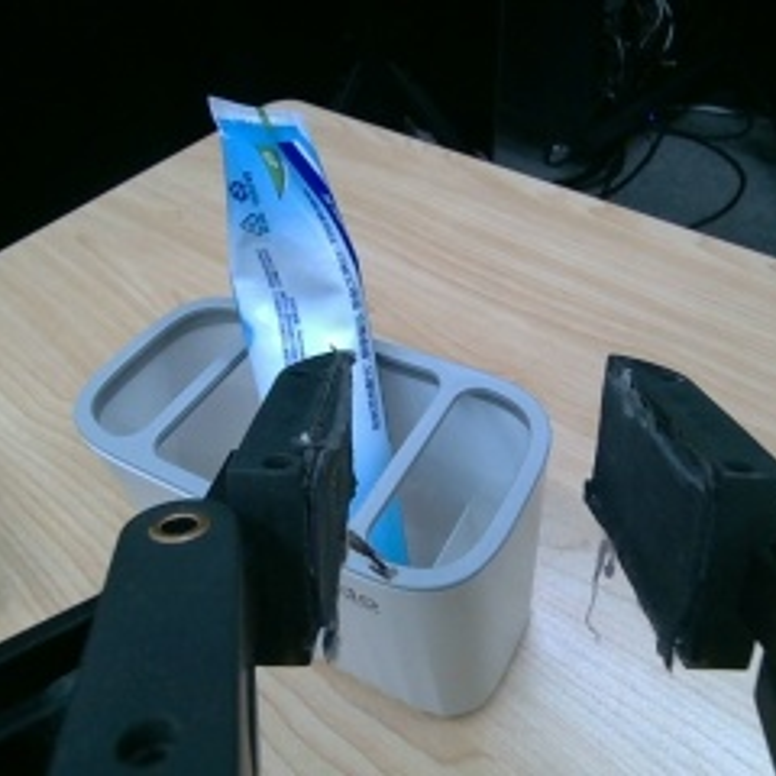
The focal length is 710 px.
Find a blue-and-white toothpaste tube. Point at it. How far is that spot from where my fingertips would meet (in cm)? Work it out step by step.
Where the fingertips would meet: pixel (474, 428), depth ~ 11.2 cm
Blue-and-white toothpaste tube: pixel (292, 263), depth ~ 21.1 cm
Forward = object depth - fingertip depth = 21.1 - 11.2 = 9.9 cm
Right of the fingertips ~ -4.7 cm
Down from the fingertips ~ -4.4 cm
Straight-line distance = sqrt(forward**2 + right**2 + down**2) = sqrt(9.9**2 + (-4.7)**2 + (-4.4)**2) = 11.8 cm
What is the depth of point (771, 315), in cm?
38.9
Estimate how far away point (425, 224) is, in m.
0.477
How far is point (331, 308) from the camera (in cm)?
21.7
